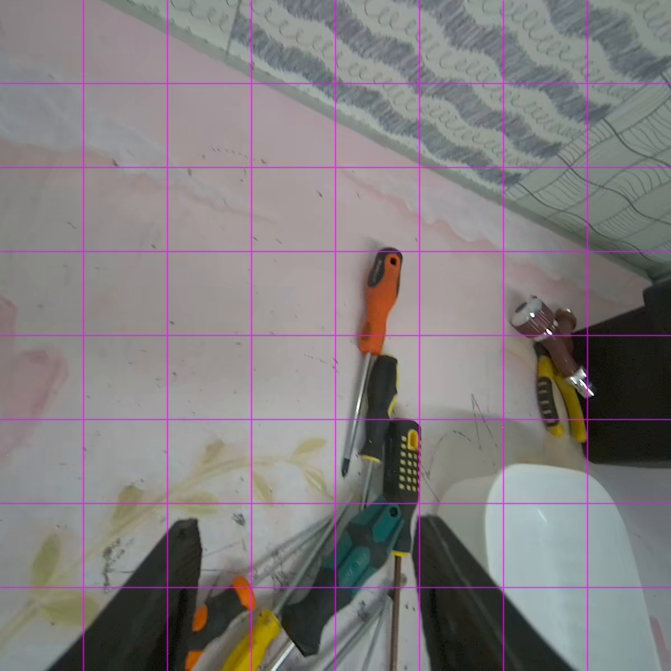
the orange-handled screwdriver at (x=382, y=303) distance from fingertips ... 26.4cm
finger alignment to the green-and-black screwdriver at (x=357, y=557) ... Right: 3.2cm, then down: 14.5cm
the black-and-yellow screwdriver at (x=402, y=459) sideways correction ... Right: 7.3cm
